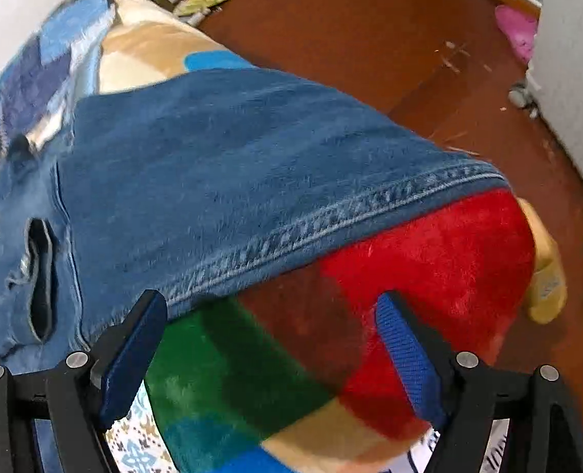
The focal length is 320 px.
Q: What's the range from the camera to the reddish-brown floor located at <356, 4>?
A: I'd say 0.815 metres.
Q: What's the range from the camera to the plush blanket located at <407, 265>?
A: I'd say 0.120 metres.
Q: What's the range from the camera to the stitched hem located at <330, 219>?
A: I'd say 0.132 metres.
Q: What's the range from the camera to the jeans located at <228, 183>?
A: I'd say 0.157 metres.
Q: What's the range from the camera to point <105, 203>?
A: I'd say 0.172 metres.
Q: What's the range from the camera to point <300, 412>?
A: I'd say 0.107 metres.
